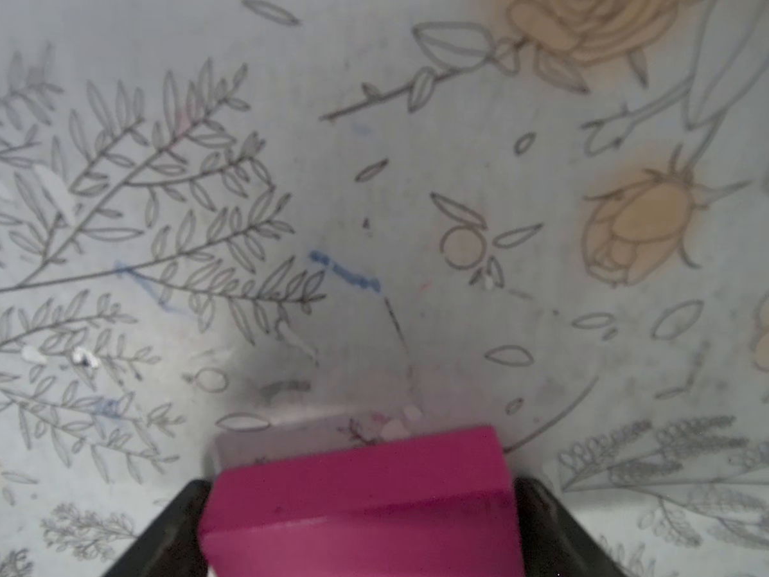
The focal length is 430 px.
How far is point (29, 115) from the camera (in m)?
0.072
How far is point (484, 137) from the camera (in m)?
0.071
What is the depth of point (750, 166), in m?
0.072
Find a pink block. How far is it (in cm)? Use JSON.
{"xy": [383, 528], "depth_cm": 8.3}
